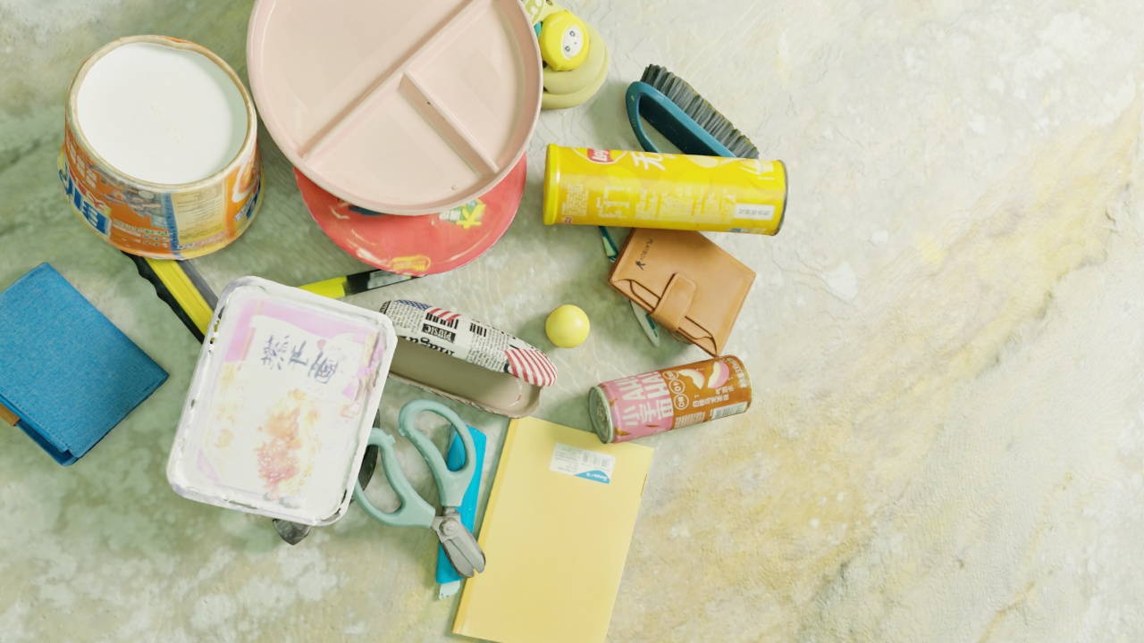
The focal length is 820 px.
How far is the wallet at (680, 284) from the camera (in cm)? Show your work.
Edges: (621, 245), (740, 313)
Real size parallel to the image plane ≈ 12.9 cm
Size in pixels = √((740 − 621)² + (313 − 245)²) = 137 px
Depth = focal length × real size ÷ size in pixels = 820 × 12.9 ÷ 137 = 77.2 cm
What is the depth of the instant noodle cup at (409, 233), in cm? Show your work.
Edges: (302, 197), (526, 182)
Real size parallel to the image plane ≈ 19.2 cm
Size in pixels = √((526 − 302)² + (197 − 182)²) = 225 px
Depth = focal length × real size ÷ size in pixels = 820 × 19.2 ÷ 225 = 70.0 cm
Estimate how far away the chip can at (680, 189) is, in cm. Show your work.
Edges: (543, 183), (786, 195)
Real size parallel to the image plane ≈ 21.7 cm
Size in pixels = √((786 − 543)² + (195 − 183)²) = 243 px
Depth = focal length × real size ÷ size in pixels = 820 × 21.7 ÷ 243 = 73.2 cm
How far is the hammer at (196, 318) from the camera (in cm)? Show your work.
Edges: (132, 254), (290, 544)
Real size parallel to the image plane ≈ 27.6 cm
Size in pixels = √((290 − 132)² + (544 − 254)²) = 330 px
Depth = focal length × real size ÷ size in pixels = 820 × 27.6 ÷ 330 = 68.6 cm
